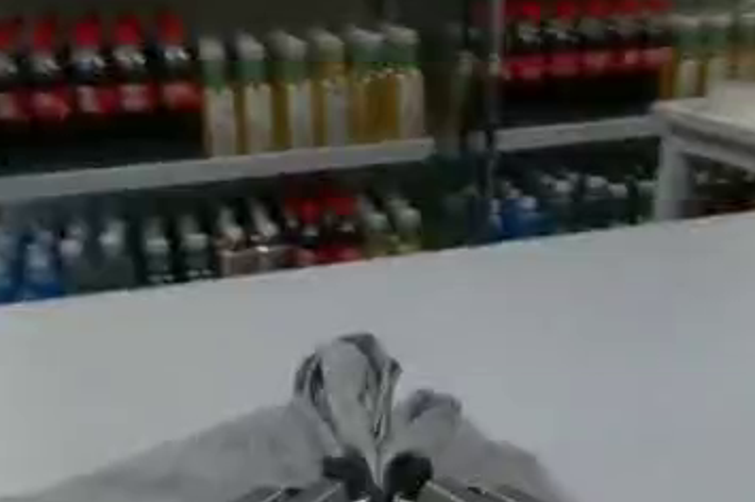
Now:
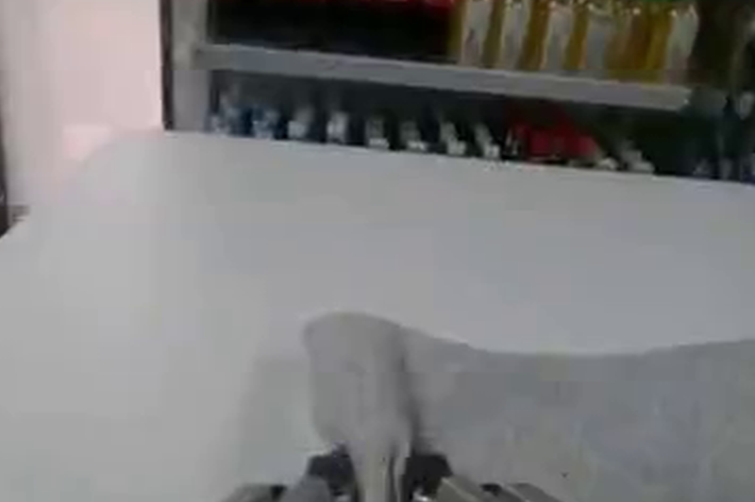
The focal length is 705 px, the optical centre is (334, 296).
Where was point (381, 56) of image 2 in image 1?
[138, 163]
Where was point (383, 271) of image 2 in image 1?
[34, 445]
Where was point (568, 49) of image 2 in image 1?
[314, 124]
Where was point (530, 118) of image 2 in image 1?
[299, 189]
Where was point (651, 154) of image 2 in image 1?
[415, 201]
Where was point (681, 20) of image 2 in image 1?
[407, 81]
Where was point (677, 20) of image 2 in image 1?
[404, 82]
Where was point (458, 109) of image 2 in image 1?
[232, 194]
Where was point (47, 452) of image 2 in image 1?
out of view
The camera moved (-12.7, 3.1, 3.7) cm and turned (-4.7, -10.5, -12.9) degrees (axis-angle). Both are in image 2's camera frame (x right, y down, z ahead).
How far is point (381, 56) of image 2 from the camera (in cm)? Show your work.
Same point in image 1: (138, 163)
Lens distortion: small
With the camera's turn undone = (138, 163) rotated by (4.7, 10.5, 12.9) degrees = (309, 81)
Parallax in x = 309 - 381 = -72 px
Pixels from centre = 309 - 334 = -25 px
Depth = (focal length * move right - pixels from centre * move ahead) / parallax = (705 * (-12.7) - (-25) * 3.7) / (-72) = (-8953.5 - (-92.5)) / (-72) = -8861 / (-72) = 123.1 cm
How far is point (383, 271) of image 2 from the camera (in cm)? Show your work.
Same point in image 1: (34, 445)
Lens distortion: small
With the camera's turn undone = (34, 445) rotated by (4.7, 10.5, 12.9) degrees = (161, 327)
Parallax in x = 161 - 383 = -222 px
Pixels from centre = 161 - 334 = -173 px
Depth = (focal length * move right - pixels from centre * move ahead) / parallax = (705 * (-12.7) - (-173) * 3.7) / (-222) = (-8953.5 - (-640.1)) / (-222) = -8313.4 / (-222) = 37.4 cm
